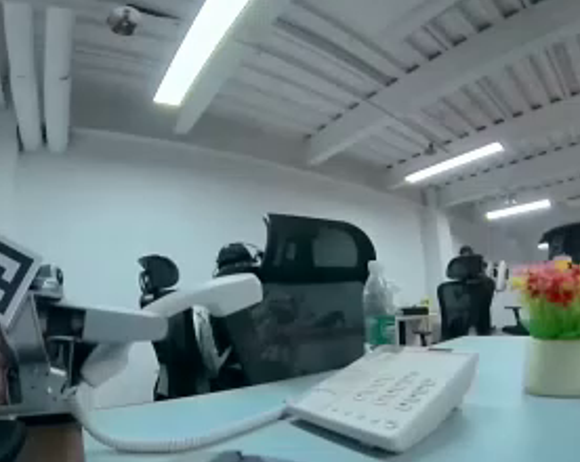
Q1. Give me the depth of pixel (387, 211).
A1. 4.42 meters

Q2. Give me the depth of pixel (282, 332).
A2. 0.64 meters

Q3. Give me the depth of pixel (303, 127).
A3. 3.60 meters

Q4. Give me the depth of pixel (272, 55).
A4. 2.53 meters

